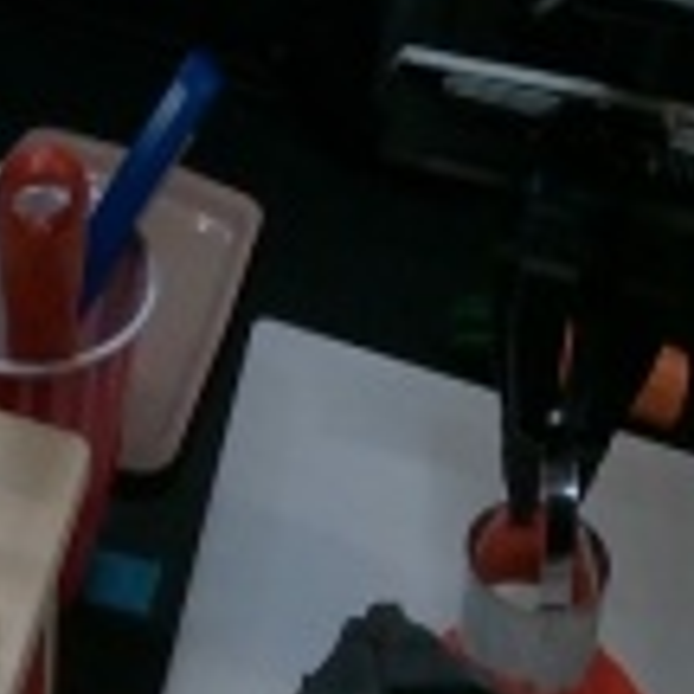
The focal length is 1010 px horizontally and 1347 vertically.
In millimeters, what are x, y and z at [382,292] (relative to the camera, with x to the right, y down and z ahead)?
(20, -22, 567)

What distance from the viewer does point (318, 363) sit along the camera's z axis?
0.514m

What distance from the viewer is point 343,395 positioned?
1.643ft

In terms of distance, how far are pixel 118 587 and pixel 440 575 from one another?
5.43 inches

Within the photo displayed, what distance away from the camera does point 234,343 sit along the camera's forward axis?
20.10 inches

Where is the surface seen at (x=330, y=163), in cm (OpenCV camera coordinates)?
(-1.0, -8.4, 64.5)

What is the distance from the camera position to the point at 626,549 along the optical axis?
47.7 centimetres

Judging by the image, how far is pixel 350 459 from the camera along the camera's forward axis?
1.550 feet

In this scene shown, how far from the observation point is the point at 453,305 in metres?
0.571

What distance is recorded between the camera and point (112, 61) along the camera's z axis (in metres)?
0.668

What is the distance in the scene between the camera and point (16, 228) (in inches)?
10.50
